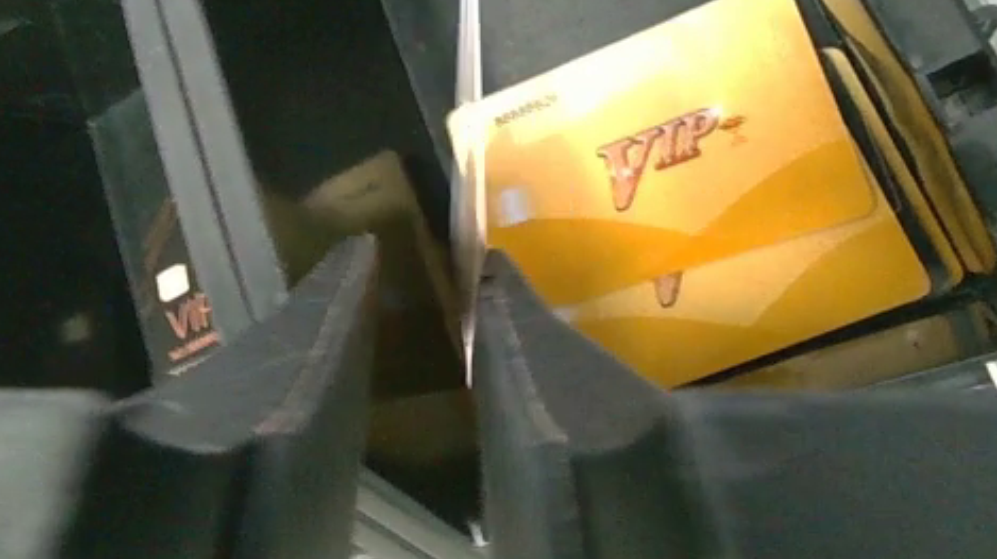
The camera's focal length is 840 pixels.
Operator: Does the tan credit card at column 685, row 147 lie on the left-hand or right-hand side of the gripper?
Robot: To bring the tool in line with the tan credit card at column 685, row 147, nudge it right.
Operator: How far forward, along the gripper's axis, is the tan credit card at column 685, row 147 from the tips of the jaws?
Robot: The forward offset of the tan credit card at column 685, row 147 from the gripper's fingertips along the gripper's axis is 3.7 cm.
